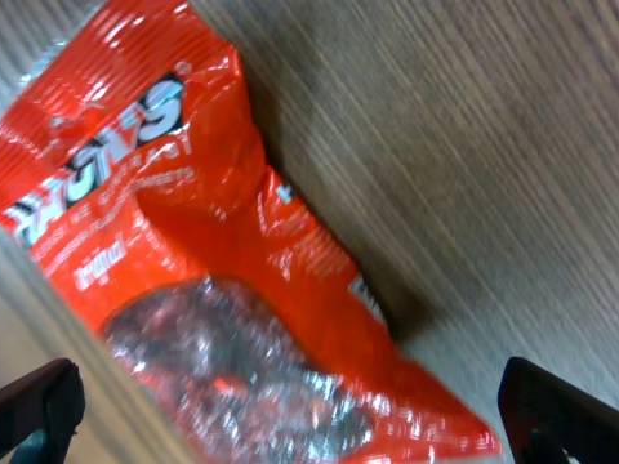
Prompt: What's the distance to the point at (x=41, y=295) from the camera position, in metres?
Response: 0.176 metres or so.

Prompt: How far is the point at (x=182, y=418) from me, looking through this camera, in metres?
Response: Its depth is about 0.128 metres.

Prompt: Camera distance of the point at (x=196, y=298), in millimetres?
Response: 114 millimetres, roughly.

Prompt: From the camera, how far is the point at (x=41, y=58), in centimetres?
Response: About 14.0 centimetres from the camera.

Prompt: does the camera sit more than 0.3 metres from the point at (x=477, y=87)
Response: no

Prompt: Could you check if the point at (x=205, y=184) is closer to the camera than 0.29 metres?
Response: yes

